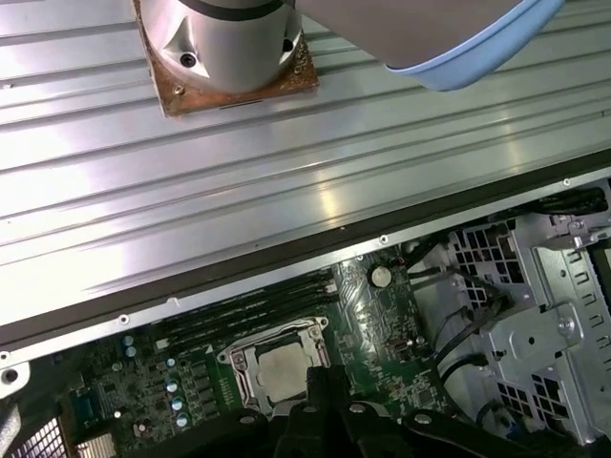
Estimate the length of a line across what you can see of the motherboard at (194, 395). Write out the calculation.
Real size: about 31.1 cm
Edges: (65, 435), (421, 327)
Apparent size = sqrt((421 - 65)^2 + (435 - 327)^2) = 372 px
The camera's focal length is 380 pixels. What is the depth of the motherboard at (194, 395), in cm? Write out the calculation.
Depth = focal length * real size / apparent size = 380 * 31.1 / 372 = 31.8 cm
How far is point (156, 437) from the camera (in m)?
0.31
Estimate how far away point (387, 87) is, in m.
0.43
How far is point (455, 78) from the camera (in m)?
0.23
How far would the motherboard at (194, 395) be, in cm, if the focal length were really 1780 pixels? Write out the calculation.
Depth = focal length * real size / apparent size = 1780 * 31.1 / 372 = 148.8 cm
